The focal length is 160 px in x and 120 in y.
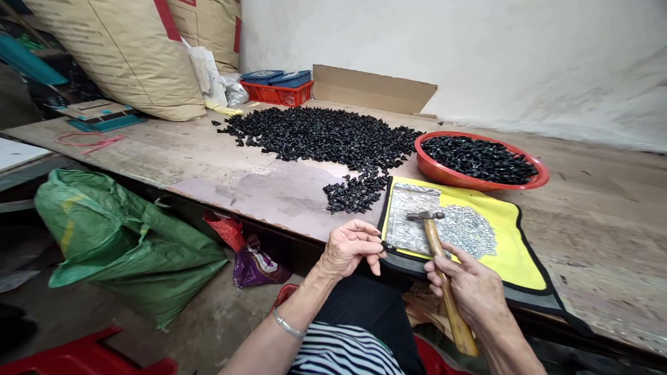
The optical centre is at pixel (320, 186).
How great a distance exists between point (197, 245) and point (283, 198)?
690 millimetres

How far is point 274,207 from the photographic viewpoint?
1.254 feet

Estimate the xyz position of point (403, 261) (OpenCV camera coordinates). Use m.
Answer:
(0.150, 0.181, 0.297)

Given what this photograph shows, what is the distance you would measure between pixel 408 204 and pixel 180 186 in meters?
0.574

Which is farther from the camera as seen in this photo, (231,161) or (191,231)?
(191,231)

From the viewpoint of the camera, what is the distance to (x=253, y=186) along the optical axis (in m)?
0.432

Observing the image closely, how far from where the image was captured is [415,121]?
799 millimetres

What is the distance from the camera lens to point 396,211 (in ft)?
1.215

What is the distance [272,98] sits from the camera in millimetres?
840

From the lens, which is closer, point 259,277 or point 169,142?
point 169,142

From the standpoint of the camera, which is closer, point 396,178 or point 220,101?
point 396,178

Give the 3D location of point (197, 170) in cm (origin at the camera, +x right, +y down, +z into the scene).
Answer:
(-35.5, -6.0, 47.2)

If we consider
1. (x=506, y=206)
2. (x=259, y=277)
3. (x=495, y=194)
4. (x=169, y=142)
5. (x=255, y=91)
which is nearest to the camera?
(x=506, y=206)

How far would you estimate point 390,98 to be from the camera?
0.833m

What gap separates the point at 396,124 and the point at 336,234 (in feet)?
2.468

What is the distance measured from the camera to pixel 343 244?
0.236 meters

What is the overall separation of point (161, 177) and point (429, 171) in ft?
2.395

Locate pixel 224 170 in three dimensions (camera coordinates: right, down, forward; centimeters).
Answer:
(-27.7, -6.0, 47.3)

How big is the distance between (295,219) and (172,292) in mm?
901

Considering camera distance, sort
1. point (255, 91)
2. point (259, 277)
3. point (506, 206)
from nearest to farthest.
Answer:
point (506, 206) < point (259, 277) < point (255, 91)

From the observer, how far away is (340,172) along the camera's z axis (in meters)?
0.485

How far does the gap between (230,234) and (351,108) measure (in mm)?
931

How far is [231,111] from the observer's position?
0.736 metres
